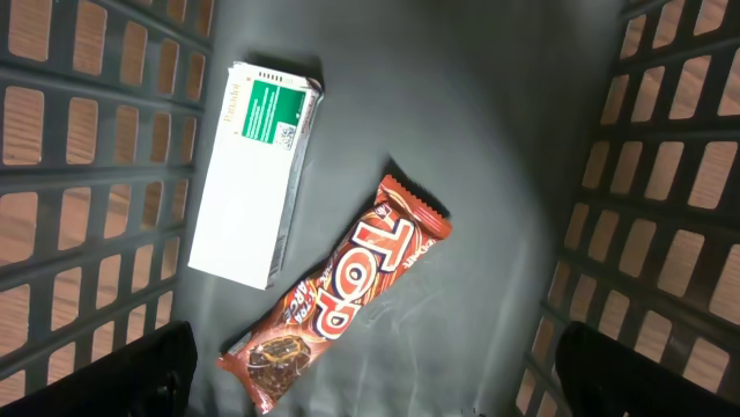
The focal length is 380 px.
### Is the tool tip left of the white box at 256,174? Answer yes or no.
no

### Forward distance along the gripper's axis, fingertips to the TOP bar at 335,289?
11.5 centimeters

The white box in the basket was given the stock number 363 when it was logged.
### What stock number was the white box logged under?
The white box was logged under stock number 363.

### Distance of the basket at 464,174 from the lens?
24.1 centimeters

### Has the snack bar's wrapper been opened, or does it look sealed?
The wrapper looks sealed.

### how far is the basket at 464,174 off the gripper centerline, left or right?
right by 5.9 centimeters

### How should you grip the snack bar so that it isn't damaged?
Gently, across its narrow width, without squeezing hard.

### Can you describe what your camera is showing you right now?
I'm looking down into a dark plastic basket with slotted sides, and a wood-toned surface shows through the openings. Inside are a white box with a green patch near one end and a snack bar in a reddish-brown wrapper. Parts of my black gripper show at the lower left and right edges.

